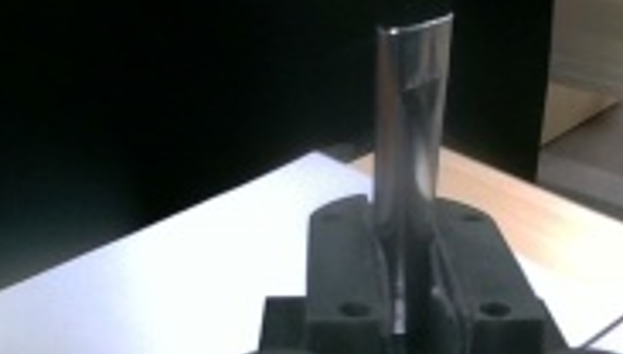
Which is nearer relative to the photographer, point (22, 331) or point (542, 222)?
point (22, 331)

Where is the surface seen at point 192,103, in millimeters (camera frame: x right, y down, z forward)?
(-148, -91, 936)

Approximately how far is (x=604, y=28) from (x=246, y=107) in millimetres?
929

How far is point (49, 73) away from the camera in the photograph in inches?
32.40

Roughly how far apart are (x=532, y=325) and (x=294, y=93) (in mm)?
957

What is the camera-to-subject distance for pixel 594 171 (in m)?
1.797

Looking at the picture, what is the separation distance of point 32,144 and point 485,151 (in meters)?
0.822

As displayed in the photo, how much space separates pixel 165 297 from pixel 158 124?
48.3cm

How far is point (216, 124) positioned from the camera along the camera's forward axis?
966 mm

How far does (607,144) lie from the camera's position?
190.5 cm

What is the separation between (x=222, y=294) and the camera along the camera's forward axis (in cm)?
46.1

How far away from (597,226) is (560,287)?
0.104 meters

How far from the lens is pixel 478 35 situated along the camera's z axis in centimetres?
124.6

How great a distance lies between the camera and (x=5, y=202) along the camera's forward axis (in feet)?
2.741

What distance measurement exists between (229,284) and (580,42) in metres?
1.358

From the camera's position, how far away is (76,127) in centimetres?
86.0

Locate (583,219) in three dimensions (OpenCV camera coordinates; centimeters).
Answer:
(19.1, 3.0, 51.1)

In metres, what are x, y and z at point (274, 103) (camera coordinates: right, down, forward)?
(-0.049, -0.098, 1.007)

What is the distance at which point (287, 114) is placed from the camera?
3.360 feet
